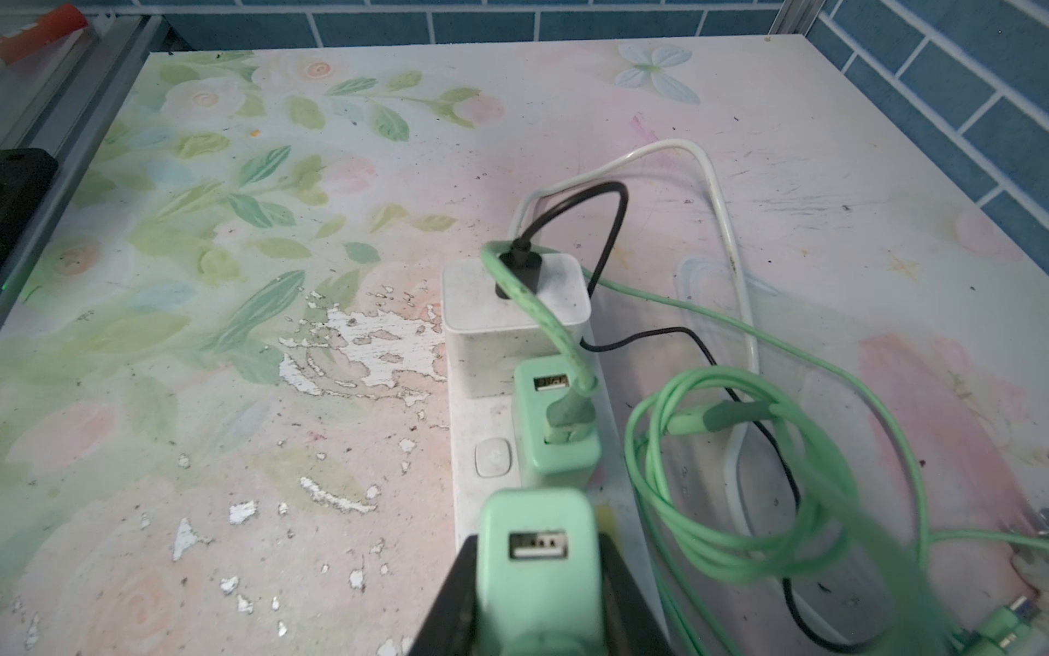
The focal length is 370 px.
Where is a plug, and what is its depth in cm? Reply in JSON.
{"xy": [541, 609], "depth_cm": 7.1}
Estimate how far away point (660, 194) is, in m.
0.298
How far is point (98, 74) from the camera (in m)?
0.318
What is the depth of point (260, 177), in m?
0.278
